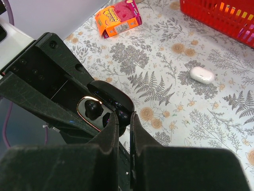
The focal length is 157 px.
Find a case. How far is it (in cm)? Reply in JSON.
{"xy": [85, 104], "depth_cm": 15.2}
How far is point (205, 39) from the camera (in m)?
0.493
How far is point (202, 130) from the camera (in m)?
0.414
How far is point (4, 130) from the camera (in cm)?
56.9
